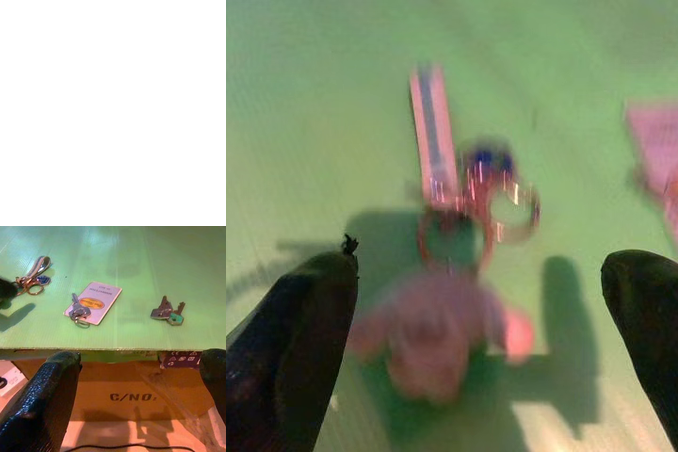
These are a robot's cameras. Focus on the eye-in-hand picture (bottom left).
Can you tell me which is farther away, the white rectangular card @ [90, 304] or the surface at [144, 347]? The white rectangular card @ [90, 304]
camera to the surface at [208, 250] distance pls 32.2 centimetres
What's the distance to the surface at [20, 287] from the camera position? 26.8 centimetres
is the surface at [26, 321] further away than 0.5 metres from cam No
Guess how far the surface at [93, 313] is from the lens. 23.7 centimetres
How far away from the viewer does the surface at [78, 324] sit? 22.8 centimetres
